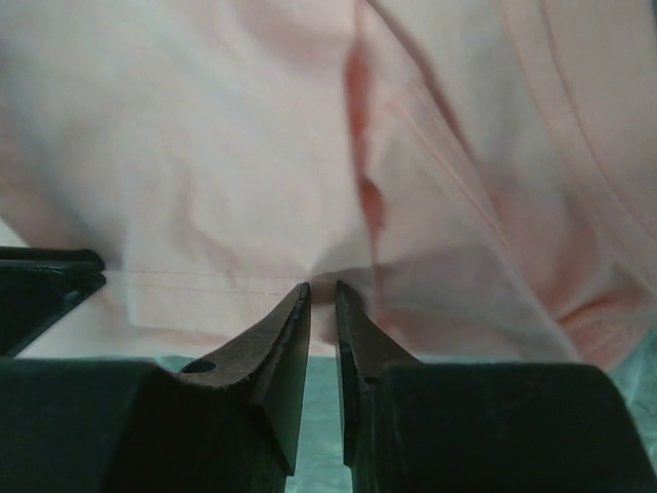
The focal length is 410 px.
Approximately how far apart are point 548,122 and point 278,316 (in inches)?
3.39

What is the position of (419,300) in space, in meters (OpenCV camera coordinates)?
(0.028, 0.019, 0.136)

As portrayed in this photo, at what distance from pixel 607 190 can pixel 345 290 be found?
0.08 m

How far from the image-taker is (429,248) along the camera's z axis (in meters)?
0.12

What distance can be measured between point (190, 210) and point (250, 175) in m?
0.04

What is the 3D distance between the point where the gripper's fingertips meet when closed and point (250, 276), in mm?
33

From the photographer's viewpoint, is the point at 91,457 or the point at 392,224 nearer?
the point at 91,457

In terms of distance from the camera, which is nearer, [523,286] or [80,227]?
[523,286]

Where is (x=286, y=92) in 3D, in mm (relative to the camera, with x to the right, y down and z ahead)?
(-15, -46, 122)

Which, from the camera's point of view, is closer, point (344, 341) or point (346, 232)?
point (344, 341)

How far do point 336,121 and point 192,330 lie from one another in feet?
0.39

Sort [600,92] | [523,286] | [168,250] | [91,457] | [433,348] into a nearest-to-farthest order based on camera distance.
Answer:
[91,457]
[600,92]
[523,286]
[433,348]
[168,250]

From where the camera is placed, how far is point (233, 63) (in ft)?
0.41

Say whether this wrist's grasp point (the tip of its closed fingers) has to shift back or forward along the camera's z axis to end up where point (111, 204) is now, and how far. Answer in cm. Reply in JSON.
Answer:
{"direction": "forward", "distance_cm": 2.7}

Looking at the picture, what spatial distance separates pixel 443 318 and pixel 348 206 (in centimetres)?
5.0

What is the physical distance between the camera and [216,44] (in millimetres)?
125

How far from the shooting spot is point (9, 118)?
17.3 cm

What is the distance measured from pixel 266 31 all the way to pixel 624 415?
12.2 cm

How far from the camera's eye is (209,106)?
13.9 cm

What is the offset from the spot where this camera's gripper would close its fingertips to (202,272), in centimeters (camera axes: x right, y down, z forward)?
(-5.2, -0.6, 2.2)

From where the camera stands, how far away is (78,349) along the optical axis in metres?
0.24

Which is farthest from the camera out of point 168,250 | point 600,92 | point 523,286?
point 168,250

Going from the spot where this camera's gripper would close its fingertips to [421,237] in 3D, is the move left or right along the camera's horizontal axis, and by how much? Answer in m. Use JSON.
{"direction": "right", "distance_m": 0.031}

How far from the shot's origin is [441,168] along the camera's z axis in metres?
0.11

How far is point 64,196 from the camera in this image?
0.18 metres

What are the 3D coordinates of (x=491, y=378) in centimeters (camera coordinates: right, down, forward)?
(1.3, 1.1, 3.3)

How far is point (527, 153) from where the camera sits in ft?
0.34
